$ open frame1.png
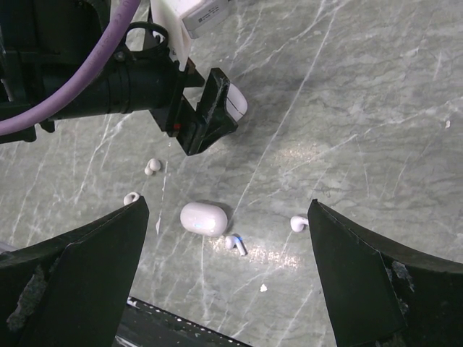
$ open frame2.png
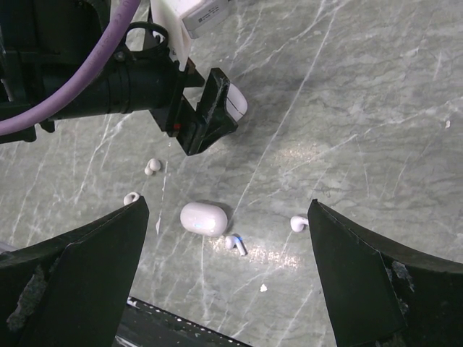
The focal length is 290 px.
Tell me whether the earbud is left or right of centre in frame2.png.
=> left
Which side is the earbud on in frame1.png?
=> left
